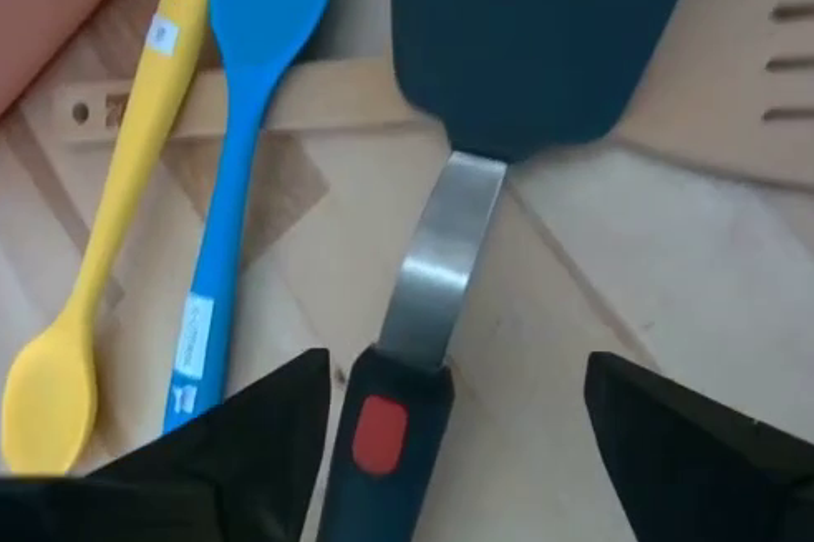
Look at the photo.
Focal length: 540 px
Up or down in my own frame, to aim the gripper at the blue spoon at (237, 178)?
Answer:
It's up in the gripper's frame.
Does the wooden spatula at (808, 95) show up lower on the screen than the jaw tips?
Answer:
No.
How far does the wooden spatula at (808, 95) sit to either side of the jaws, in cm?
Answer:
Estimate: 8.2cm to the right.
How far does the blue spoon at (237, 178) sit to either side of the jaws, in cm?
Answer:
Estimate: 6.5cm to the left.
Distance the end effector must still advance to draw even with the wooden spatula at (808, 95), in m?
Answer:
Roughly 0.035m.
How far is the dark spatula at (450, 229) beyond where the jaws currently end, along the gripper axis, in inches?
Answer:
Estimated 1.4in.
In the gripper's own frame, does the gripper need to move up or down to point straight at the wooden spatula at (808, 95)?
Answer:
Go up.
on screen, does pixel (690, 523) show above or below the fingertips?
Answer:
In the image, pixel (690, 523) is below the fingertips.
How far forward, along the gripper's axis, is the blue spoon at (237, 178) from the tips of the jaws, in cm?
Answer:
The blue spoon at (237, 178): 7.4cm.
